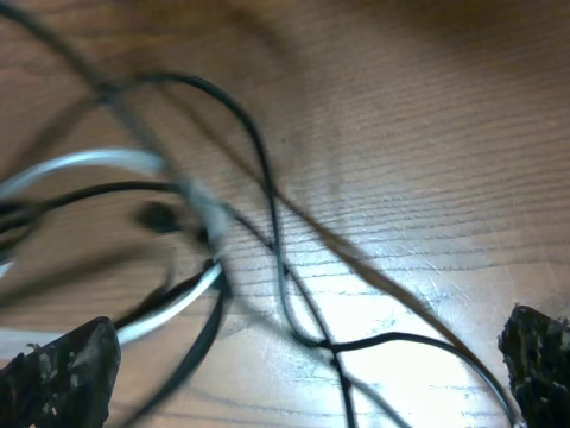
Query: Depth of the spot at (501,157) from the viewer in cm? Digits only.
Result: 19.8
Query: The spot at (460,310): less than 50 centimetres from camera?
Result: yep
Query: Please determine how far apart the spot at (124,234) and the spot at (323,189) are. Measure in cm. Digits only.
Result: 14.1
